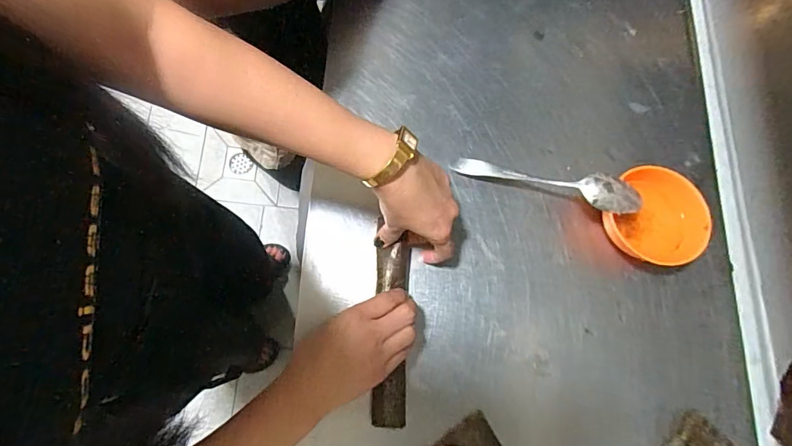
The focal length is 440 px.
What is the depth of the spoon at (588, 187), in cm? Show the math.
Edges: (458, 159), (642, 207)
Real size across the line of sight ~ 21.1 cm
Size in pixels = sqrt((642 - 458)**2 + (207 - 159)**2) = 190 px
Depth = focal length * real size / size in pixels = 440 * 21.1 / 190 = 48.9 cm
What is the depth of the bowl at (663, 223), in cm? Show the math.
Edges: (600, 218), (712, 218)
Real size across the line of sight ~ 12.2 cm
Size in pixels = 712 - 600 = 112 px
Depth = focal length * real size / size in pixels = 440 * 12.2 / 112 = 47.9 cm
